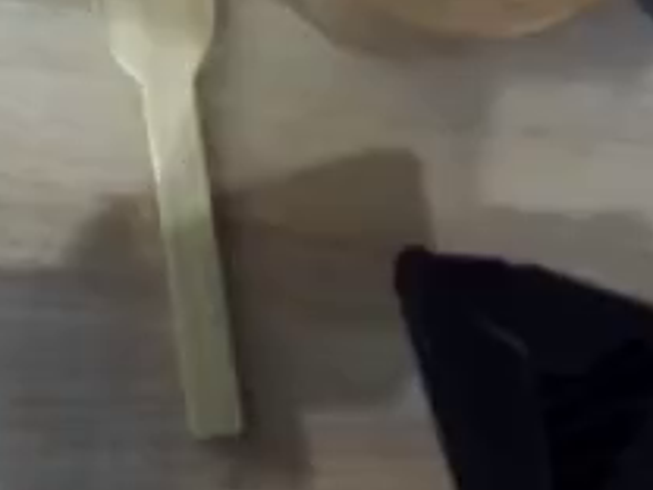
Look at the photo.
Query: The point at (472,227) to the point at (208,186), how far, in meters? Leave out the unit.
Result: 0.06
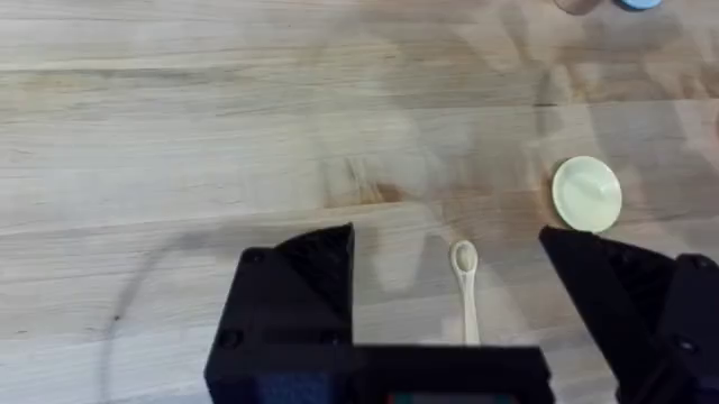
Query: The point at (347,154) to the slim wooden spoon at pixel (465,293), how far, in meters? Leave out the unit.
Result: 0.17
